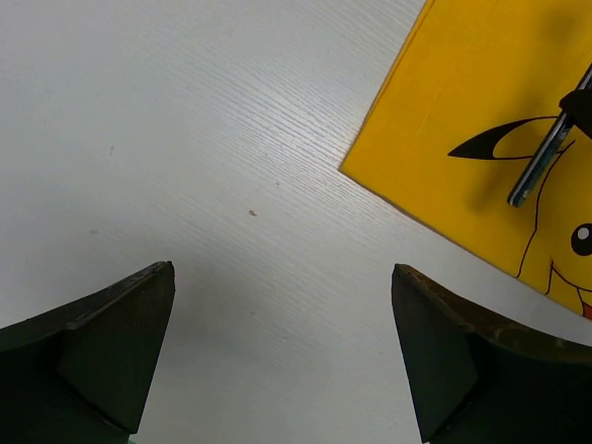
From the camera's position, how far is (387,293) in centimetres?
32.9

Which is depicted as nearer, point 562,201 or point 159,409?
point 159,409

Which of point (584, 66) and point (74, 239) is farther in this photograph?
point (584, 66)

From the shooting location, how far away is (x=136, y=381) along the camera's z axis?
11.5cm

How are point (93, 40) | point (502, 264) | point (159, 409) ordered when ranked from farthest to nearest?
point (502, 264), point (159, 409), point (93, 40)

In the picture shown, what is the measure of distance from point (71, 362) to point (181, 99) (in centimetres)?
25.3

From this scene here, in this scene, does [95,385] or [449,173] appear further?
[449,173]

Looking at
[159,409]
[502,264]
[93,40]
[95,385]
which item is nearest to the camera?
[95,385]

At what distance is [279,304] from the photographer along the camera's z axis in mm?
320

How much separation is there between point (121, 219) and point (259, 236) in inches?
4.15

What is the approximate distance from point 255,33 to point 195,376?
0.273 m

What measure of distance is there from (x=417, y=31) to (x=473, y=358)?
0.302 metres

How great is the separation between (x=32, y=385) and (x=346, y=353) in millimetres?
285

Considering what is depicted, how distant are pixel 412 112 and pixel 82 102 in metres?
0.253

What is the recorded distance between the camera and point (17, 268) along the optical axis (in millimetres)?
295

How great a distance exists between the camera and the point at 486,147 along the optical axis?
1.074ft

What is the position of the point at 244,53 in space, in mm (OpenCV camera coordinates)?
(-39, -129, 304)

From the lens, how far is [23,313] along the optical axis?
0.976 feet

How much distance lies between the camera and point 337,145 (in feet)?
1.037

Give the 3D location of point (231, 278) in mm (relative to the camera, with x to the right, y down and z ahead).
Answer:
(-51, 45, 314)

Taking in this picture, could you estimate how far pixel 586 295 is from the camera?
0.349 m

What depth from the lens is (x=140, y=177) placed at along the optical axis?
0.301 metres

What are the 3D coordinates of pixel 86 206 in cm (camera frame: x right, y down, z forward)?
(-15.8, -1.1, 29.8)
